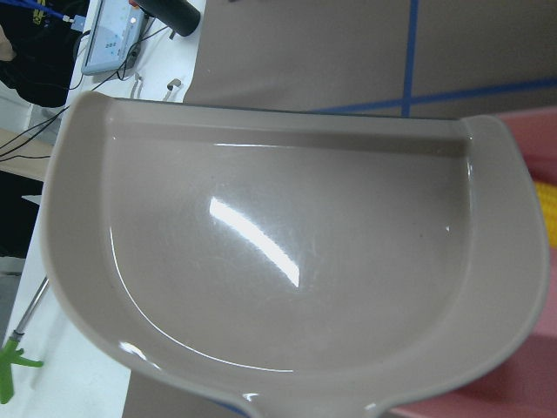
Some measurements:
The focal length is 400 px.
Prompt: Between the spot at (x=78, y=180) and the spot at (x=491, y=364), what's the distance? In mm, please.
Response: 231

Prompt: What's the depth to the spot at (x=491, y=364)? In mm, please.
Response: 182

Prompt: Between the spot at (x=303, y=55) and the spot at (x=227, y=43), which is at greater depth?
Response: spot at (x=227, y=43)

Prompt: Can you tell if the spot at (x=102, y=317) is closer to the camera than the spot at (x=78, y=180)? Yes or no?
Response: Yes

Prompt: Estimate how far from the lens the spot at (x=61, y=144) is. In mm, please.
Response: 223

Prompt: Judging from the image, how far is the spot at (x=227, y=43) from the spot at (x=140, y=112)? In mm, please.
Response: 509

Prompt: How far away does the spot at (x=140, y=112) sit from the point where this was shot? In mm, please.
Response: 252

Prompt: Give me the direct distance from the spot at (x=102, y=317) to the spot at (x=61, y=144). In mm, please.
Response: 98

